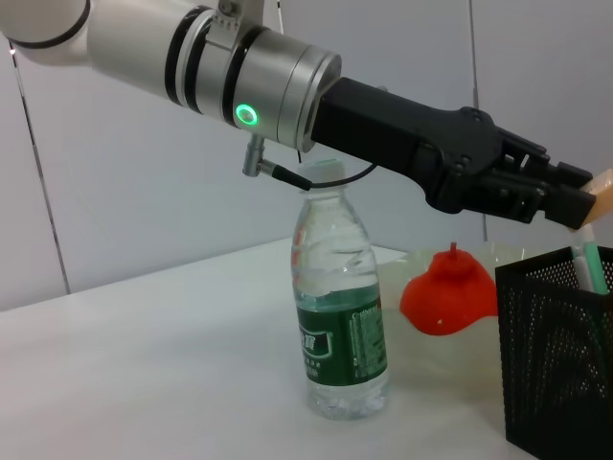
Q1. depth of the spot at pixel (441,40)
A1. The spot at pixel (441,40) sits about 68.5 cm away.

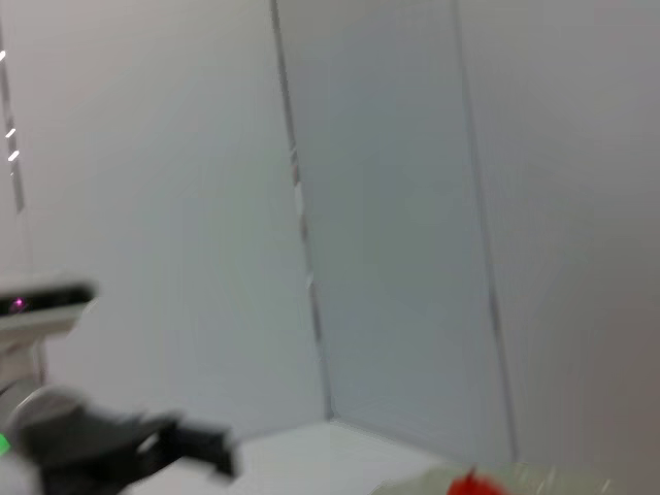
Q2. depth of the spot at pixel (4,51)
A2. The spot at pixel (4,51) sits about 85.4 cm away.

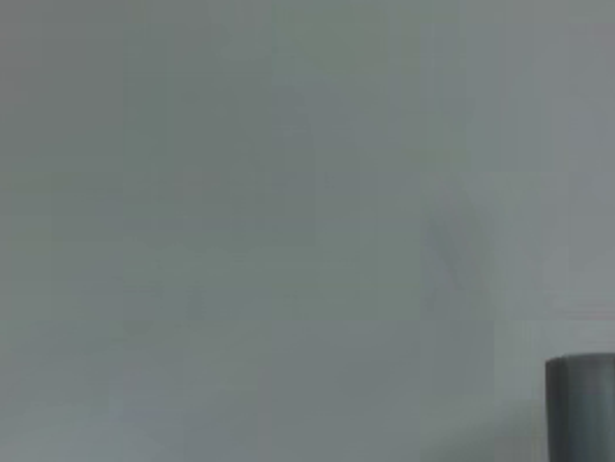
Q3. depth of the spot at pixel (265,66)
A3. The spot at pixel (265,66) sits about 25.4 cm away.

